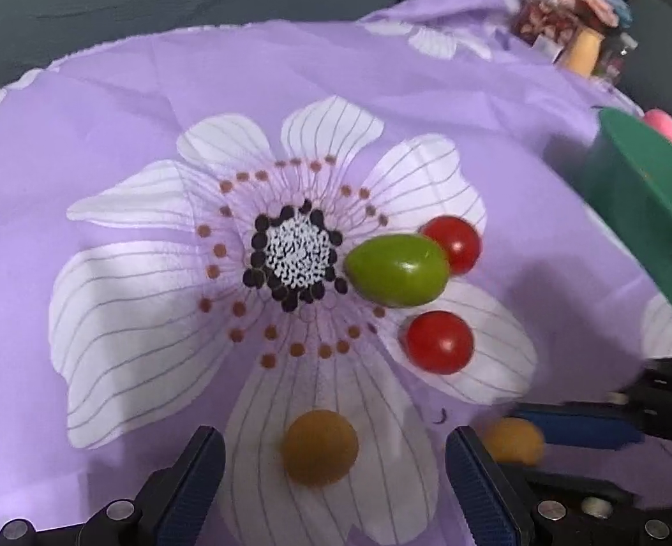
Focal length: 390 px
Can you tell if the spot at column 72, row 114 is more than 4 inches away from the camera? (Y/N) Y
Hey, which is nearer the camera, the spot at column 73, row 157 or the spot at column 178, row 55? The spot at column 73, row 157
Which of these is closer to the viewer: the spot at column 407, row 527 or the spot at column 295, row 140? The spot at column 407, row 527
Camera-to-spot at column 412, row 397 range (inches)? 6.2 inches
How much distance separates the camera from the spot at column 170, row 440 (inches)? 4.3 inches
distance from the spot at column 407, row 527 to the spot at column 73, row 157 (inches)? 10.8 inches
